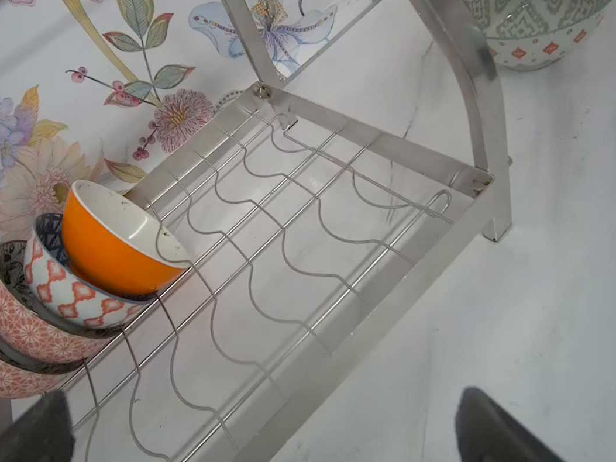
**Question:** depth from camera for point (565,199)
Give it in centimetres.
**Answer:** Somewhere near 30.2 centimetres.

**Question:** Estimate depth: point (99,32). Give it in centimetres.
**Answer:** I'd say 41.7 centimetres.

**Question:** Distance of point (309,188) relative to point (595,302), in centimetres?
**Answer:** About 23.1 centimetres apart.

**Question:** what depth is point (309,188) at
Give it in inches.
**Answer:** Depth: 15.6 inches.

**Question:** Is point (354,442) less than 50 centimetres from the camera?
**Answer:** yes

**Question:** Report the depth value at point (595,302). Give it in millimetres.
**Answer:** About 261 millimetres from the camera.

